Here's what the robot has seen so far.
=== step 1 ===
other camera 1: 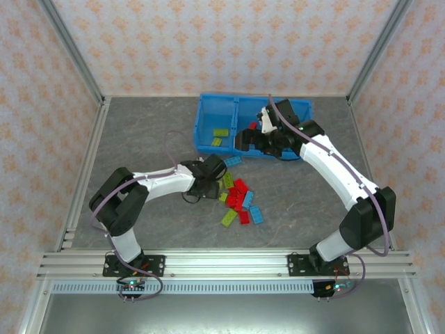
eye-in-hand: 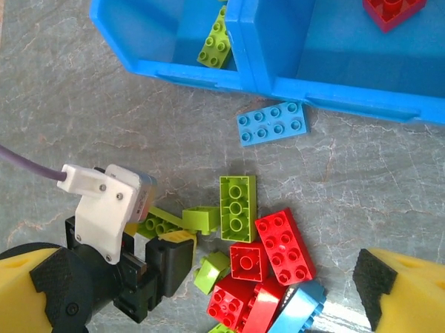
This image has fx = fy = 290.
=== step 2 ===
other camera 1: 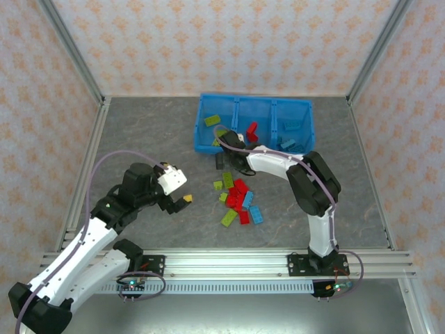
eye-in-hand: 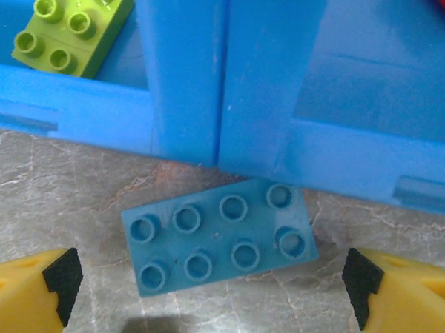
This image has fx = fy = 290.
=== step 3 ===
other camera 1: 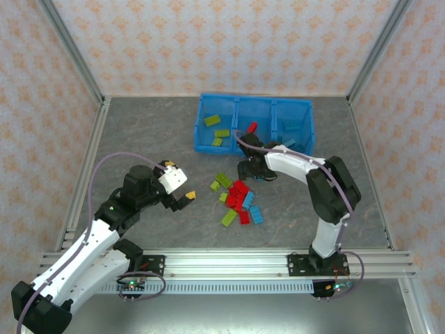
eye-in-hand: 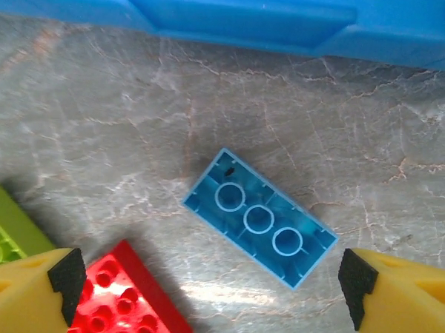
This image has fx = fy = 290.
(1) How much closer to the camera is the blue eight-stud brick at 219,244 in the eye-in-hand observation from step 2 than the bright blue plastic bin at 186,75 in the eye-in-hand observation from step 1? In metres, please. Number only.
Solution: 0.174
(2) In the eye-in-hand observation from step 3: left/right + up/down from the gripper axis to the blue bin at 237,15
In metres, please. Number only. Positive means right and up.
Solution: [+0.009, +0.072]
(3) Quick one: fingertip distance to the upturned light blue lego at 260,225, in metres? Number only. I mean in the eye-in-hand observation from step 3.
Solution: 0.045
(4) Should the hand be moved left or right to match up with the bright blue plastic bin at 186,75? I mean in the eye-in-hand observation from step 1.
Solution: left
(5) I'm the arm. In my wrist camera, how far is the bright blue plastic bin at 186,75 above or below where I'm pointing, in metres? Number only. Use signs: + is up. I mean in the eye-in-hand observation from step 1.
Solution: +0.019
